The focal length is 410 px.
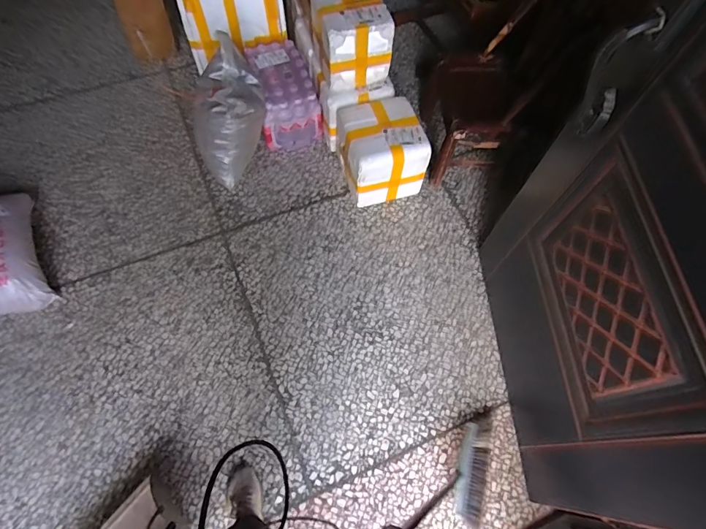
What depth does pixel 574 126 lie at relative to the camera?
0.88 meters

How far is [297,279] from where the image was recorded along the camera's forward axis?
144.0 centimetres

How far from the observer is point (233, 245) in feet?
4.83

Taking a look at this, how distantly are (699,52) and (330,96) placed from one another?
1027 mm

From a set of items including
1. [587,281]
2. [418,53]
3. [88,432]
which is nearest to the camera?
[587,281]

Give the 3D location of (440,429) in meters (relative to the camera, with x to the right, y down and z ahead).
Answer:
(0.266, 0.504, 1.252)

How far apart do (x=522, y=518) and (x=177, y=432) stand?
1025 millimetres

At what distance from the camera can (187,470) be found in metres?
1.18

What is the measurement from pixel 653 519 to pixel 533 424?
52.7 cm

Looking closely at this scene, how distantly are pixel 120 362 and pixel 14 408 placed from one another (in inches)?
12.20

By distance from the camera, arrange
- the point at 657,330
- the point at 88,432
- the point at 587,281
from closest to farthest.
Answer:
the point at 657,330, the point at 587,281, the point at 88,432

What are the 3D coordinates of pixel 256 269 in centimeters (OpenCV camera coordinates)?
(-33.7, 1.9, 144.4)

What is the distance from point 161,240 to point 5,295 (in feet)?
1.56

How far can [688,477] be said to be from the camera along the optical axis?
1172 millimetres

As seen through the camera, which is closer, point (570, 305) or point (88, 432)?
point (570, 305)

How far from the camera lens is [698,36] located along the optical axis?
1.962 ft

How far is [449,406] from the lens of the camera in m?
1.28

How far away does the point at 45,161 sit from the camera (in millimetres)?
1565

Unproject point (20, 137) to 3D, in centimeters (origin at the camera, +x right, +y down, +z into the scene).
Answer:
(-128.8, -49.2, 159.5)

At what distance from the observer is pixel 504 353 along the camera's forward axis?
1321 millimetres

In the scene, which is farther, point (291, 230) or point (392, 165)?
point (291, 230)

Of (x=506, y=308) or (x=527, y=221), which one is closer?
(x=527, y=221)

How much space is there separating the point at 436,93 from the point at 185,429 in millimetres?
1478
